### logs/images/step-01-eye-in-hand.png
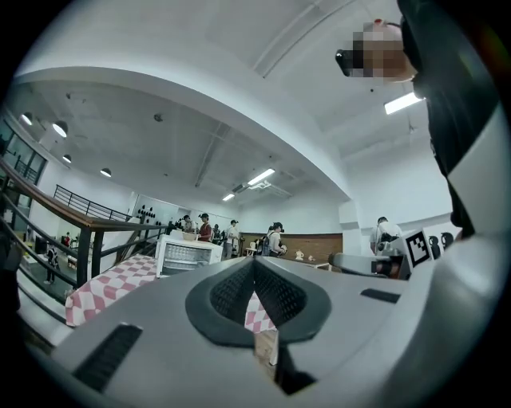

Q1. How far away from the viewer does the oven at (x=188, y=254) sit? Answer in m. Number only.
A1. 0.91

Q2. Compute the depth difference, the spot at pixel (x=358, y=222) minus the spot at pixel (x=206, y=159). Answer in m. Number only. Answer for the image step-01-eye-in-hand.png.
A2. -1.84

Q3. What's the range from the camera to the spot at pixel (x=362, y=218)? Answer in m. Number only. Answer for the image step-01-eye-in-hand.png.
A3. 2.16

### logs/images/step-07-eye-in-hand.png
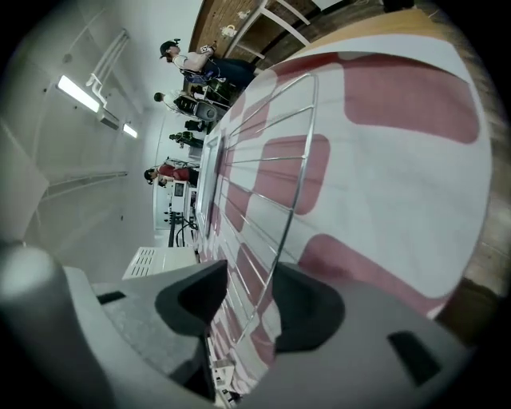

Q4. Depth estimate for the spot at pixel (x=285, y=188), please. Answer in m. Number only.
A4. 0.11

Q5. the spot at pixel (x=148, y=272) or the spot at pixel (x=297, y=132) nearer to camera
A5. spot at pixel (x=297, y=132)

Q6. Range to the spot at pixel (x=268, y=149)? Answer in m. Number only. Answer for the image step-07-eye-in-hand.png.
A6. 0.14

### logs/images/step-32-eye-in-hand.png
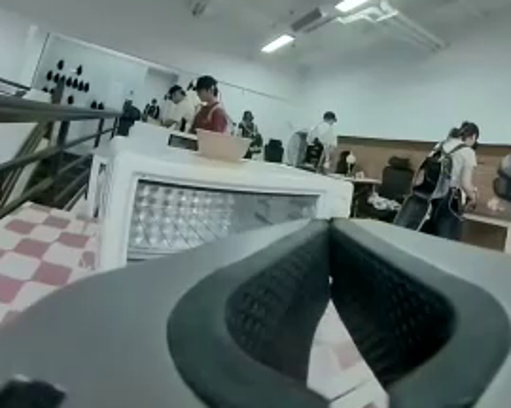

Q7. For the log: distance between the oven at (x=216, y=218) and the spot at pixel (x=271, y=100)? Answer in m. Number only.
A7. 5.59

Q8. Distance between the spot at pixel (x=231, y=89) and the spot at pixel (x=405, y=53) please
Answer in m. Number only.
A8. 3.55

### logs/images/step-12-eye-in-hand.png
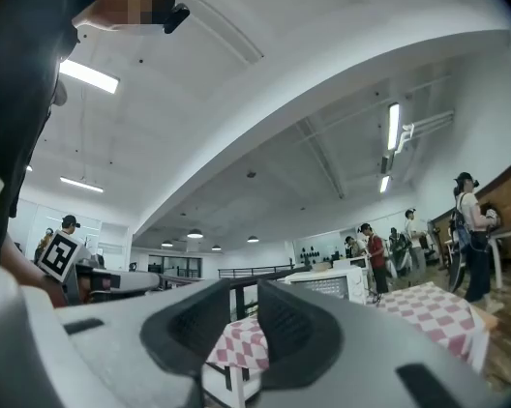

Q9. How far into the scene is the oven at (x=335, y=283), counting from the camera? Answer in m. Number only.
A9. 0.85

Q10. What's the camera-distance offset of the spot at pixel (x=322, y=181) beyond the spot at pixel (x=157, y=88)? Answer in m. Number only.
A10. 3.01

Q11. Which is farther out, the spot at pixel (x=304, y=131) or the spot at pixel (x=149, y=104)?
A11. spot at pixel (x=304, y=131)

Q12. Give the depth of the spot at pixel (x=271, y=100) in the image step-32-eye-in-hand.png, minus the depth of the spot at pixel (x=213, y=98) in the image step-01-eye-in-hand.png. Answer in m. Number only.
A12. 5.04

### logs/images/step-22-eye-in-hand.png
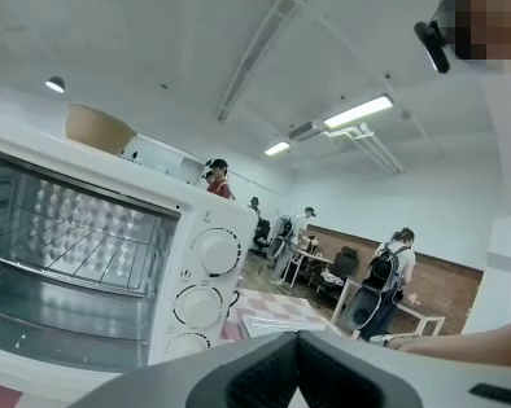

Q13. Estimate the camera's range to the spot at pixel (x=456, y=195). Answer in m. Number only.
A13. 1.93

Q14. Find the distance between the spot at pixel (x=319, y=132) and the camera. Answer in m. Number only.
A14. 3.25

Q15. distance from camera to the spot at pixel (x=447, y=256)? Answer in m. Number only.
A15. 1.76

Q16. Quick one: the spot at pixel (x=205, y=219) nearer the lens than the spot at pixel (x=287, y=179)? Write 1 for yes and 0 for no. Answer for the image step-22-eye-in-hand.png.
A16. 1

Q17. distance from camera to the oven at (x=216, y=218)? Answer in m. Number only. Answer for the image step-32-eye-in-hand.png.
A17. 0.74

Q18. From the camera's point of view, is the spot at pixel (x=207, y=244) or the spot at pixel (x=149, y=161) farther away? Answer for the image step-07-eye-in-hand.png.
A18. spot at pixel (x=149, y=161)

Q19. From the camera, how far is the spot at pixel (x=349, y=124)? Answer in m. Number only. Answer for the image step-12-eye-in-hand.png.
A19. 2.59

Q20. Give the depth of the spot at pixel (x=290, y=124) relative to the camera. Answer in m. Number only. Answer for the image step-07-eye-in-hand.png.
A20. 0.10

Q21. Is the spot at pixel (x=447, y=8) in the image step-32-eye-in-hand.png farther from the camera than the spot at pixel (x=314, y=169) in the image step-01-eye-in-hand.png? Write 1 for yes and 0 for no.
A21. 1

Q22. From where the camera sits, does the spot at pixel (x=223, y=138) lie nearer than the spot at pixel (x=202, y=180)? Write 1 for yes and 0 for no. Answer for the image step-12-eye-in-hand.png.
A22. 1

